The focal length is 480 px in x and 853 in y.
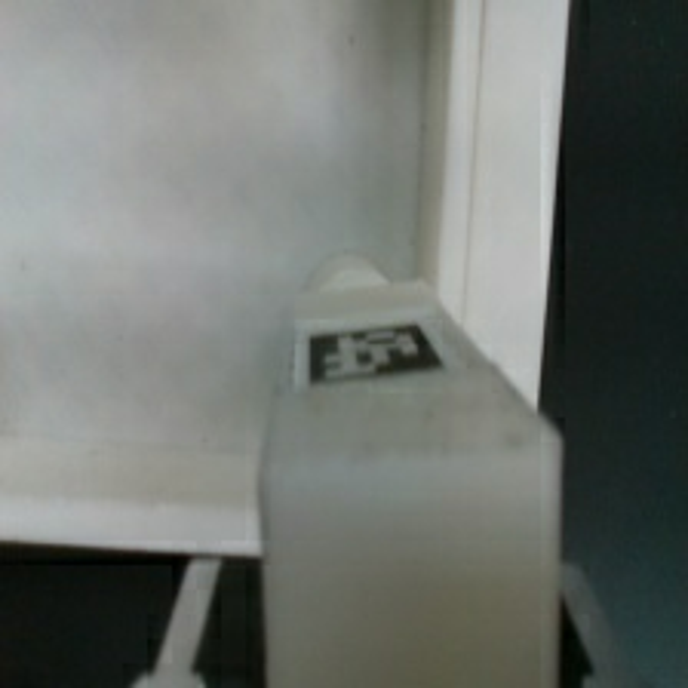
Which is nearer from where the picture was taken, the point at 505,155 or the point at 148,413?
the point at 505,155

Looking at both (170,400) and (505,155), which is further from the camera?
(170,400)

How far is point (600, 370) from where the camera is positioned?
15.4 centimetres

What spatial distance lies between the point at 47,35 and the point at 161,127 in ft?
0.102

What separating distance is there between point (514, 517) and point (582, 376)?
4.40 inches

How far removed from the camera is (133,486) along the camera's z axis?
4.87 inches

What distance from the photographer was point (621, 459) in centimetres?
15.7

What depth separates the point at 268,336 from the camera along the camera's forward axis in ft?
0.465

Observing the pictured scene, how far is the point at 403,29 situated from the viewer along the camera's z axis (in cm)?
13.7

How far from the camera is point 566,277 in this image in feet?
0.490

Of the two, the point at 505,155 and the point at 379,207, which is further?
the point at 379,207

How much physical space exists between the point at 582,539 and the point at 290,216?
11.0 centimetres

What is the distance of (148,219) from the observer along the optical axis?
135 mm

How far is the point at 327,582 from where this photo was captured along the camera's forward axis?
55 mm

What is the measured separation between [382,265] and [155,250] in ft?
0.211

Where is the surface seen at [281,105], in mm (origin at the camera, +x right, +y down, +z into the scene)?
(-19, -37, 136)

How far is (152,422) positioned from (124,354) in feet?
0.043

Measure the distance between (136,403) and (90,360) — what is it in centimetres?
1.4

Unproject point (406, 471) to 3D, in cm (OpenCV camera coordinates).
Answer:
(0.7, 0.8, 5.5)

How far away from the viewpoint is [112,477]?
12.7 centimetres

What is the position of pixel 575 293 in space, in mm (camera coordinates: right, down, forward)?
(70, -8, 150)
